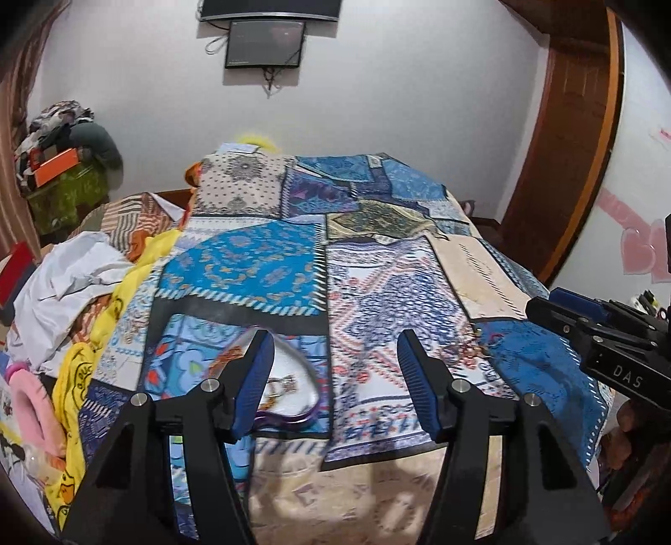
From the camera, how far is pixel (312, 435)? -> 17.8 cm.
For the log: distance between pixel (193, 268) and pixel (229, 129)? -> 124.9 cm.
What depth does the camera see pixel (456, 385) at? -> 7.3 cm.
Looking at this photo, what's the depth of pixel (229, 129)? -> 118.4 cm.
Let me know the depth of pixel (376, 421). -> 16.1 cm.
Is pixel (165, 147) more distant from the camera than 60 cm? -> Yes.
